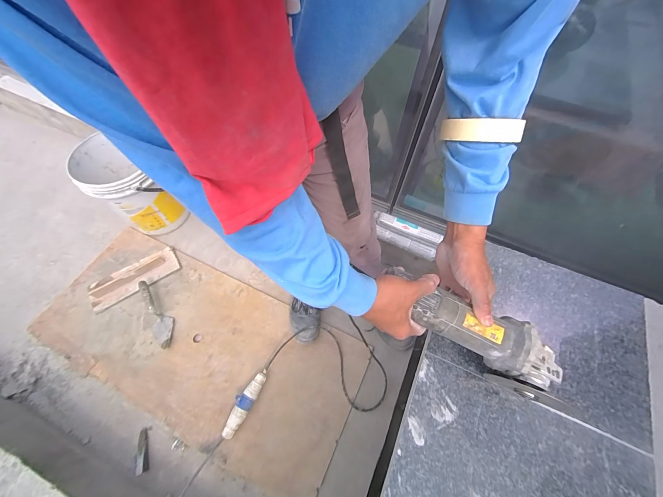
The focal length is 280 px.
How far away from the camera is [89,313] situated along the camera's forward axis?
1.10 m

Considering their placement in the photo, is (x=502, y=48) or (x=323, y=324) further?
(x=323, y=324)

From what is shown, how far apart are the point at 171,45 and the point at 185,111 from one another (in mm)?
36

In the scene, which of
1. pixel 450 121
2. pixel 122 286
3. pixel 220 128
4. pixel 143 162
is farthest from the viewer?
pixel 122 286

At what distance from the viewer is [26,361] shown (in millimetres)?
1021

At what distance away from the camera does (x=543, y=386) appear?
1.223 feet

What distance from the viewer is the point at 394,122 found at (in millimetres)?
976

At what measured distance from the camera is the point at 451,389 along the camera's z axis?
1.410 feet

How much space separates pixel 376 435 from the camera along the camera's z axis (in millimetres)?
931

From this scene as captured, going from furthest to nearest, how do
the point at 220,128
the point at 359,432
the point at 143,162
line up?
the point at 359,432, the point at 143,162, the point at 220,128

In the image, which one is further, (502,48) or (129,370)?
(129,370)

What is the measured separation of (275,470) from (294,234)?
0.94 metres

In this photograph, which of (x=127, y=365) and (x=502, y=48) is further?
(x=127, y=365)

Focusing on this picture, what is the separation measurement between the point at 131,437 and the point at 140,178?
0.88m

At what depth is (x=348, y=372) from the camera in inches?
39.55

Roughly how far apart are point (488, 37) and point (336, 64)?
0.17m

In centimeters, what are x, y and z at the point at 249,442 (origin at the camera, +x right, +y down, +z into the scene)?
(-26.6, 62.9, 90.8)

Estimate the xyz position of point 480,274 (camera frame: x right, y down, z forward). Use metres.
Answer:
(0.192, 0.034, 0.362)

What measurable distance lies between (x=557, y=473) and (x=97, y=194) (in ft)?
4.45

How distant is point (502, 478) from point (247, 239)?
463mm

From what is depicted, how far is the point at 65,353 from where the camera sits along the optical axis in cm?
104.4

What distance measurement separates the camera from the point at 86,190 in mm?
972

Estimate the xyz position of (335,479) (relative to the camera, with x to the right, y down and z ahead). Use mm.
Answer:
(11, 723, 875)
